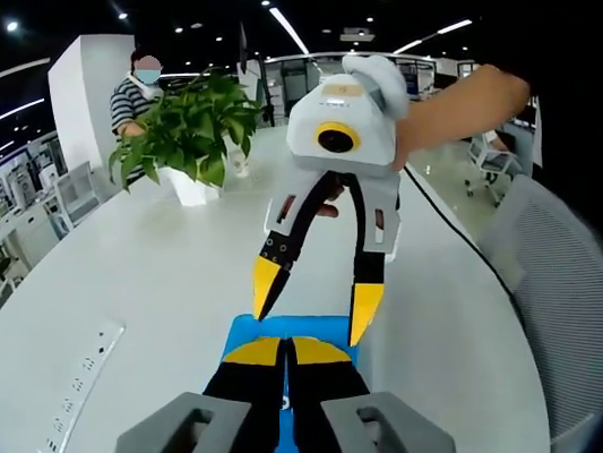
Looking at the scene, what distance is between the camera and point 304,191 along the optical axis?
0.614ft

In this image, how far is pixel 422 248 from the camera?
1.210 ft

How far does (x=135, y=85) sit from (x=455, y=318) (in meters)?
1.624

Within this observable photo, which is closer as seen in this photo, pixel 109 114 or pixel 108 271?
pixel 108 271

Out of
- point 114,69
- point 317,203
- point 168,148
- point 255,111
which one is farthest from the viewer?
point 114,69

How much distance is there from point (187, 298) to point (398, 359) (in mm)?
299

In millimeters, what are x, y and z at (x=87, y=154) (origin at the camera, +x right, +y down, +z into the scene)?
(-2585, -903, 1940)

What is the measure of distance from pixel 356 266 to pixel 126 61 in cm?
383.6

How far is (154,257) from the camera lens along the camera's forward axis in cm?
41.1

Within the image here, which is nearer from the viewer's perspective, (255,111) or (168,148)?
(168,148)

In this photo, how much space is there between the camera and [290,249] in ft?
0.586

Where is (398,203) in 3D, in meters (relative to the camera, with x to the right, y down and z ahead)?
(0.077, -0.018, 0.177)

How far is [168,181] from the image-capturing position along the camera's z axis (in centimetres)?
83.4

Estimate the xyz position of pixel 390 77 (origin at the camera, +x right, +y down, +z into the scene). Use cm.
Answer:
(5.9, -9.5, 12.5)

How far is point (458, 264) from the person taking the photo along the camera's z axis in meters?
0.323

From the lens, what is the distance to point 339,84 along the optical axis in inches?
5.25

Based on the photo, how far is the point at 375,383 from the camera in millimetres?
198

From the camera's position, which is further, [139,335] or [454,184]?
[454,184]

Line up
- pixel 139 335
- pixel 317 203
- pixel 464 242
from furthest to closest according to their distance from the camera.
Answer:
pixel 464 242
pixel 139 335
pixel 317 203

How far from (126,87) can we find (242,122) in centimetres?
109.2

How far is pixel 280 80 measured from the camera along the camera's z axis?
5394 millimetres

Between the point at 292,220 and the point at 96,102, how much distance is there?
3221mm

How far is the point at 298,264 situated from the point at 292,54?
6.370 metres
